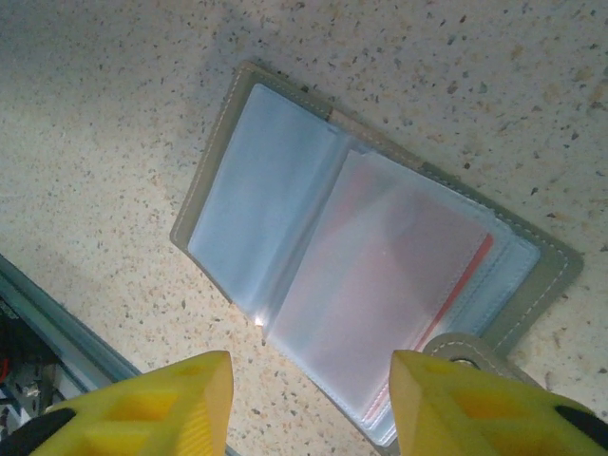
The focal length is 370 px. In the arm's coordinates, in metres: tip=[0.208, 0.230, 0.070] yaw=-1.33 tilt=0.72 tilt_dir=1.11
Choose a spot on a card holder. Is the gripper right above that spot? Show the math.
Card holder: pixel (370, 257)
Going straight down, the gripper lands at: (392, 322)
Offset right in the image ~ -0.008 m
Offset up in the image ~ 0.025 m
Image right, in the arm's axes = (cos(yaw), sin(yaw)) = (cos(-1.33), sin(-1.33)) = (0.238, -0.971)
Image up, in the arm's axes = (-sin(yaw), cos(yaw)) = (0.971, 0.238)
Move = offset right * image right + offset up * image up = -0.008 * (0.238, -0.971) + 0.025 * (0.971, 0.238) = (0.022, 0.014) m
New position = tip + move = (0.208, 0.230) + (0.022, 0.014) = (0.230, 0.244) m
Distance to move = sqrt(0.022**2 + 0.014**2) = 0.026 m
Lined up (within 0.02 m)? 0.026 >= 0.02, so no
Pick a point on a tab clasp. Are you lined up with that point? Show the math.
Tab clasp: pixel (465, 347)
Going straight down, the gripper lands at: (392, 322)
Offset right in the image ~ 0.029 m
Offset up in the image ~ -0.001 m
Image right, in the arm's axes = (cos(yaw), sin(yaw)) = (cos(-1.33), sin(-1.33)) = (0.238, -0.971)
Image up, in the arm's axes = (-sin(yaw), cos(yaw)) = (0.971, 0.238)
Move = offset right * image right + offset up * image up = 0.029 * (0.238, -0.971) + (-0.001) * (0.971, 0.238) = (0.006, -0.028) m
New position = tip + move = (0.208, 0.230) + (0.006, -0.028) = (0.214, 0.202) m
Distance to move = sqrt(0.006**2 + (-0.028)**2) = 0.029 m
Lined up (within 0.02 m)? 0.029 >= 0.02, so no
